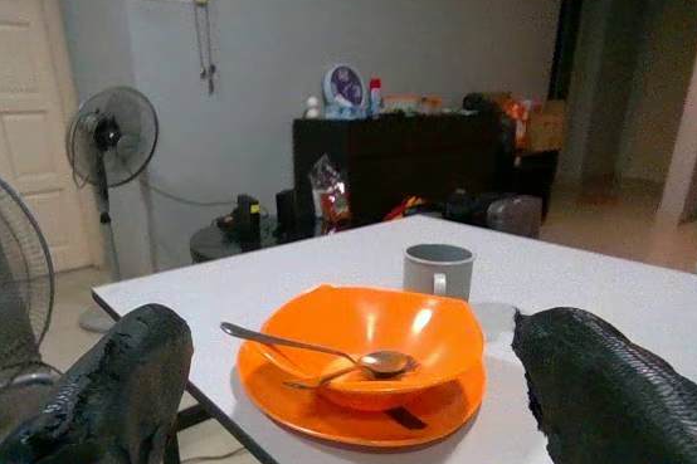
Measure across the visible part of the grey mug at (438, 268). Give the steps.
Physical size ~ 7.0 cm
Opposite edges: (404, 263), (471, 274)
Size in the image = sqrt((471 - 404)**2 + (274 - 263)**2) = 68 px
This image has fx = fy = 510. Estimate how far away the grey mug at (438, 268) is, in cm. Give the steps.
Distance = focal length * physical size / size in the image = 510 * 7.0 / 68 = 52.5 cm
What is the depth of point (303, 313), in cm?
47.0
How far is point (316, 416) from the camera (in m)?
0.390
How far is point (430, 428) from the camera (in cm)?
37.3
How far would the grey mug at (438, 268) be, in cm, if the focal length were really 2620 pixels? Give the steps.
Distance = focal length * physical size / size in the image = 2620 * 7.0 / 68 = 269.7 cm
